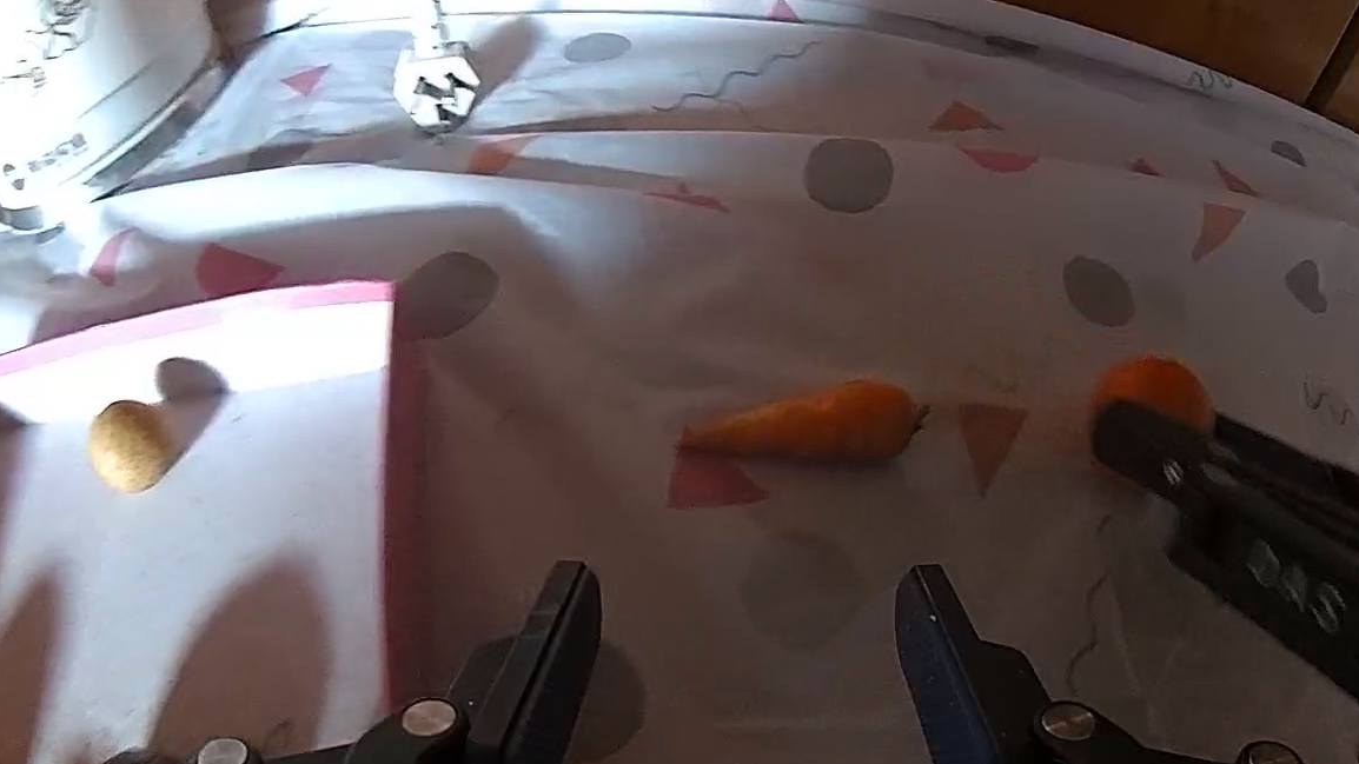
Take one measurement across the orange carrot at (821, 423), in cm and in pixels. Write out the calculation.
True size ≈ 5.9 cm
Opposite edges: (695, 423), (923, 423)
Apparent size = 923 − 695 = 228 px
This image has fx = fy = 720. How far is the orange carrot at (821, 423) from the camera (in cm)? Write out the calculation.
Distance from the camera = focal length × true size ÷ apparent size = 720 × 5.9 ÷ 228 = 18.6 cm
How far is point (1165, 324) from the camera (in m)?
0.24
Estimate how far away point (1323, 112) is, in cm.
35.4
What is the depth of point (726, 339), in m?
0.20
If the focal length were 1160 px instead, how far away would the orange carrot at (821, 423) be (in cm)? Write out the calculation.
Distance from the camera = focal length × true size ÷ apparent size = 1160 × 5.9 ÷ 228 = 30.0 cm
